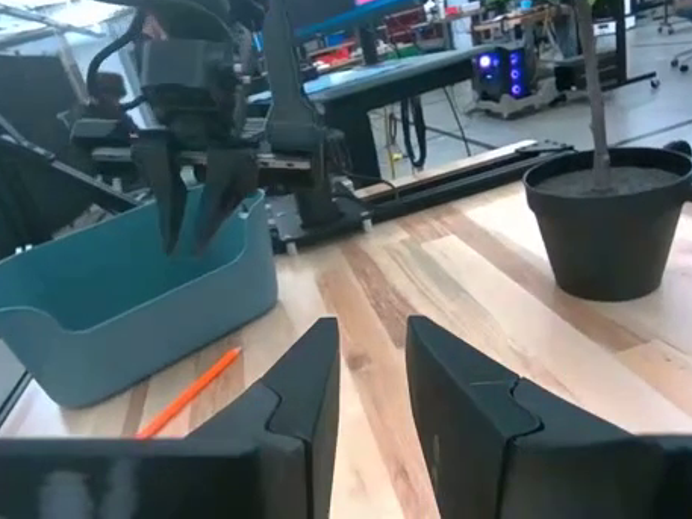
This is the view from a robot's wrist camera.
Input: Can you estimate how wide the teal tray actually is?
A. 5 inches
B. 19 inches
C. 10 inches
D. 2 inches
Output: C. 10 inches
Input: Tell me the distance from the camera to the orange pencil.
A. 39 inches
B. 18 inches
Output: B. 18 inches
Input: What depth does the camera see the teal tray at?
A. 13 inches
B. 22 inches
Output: B. 22 inches
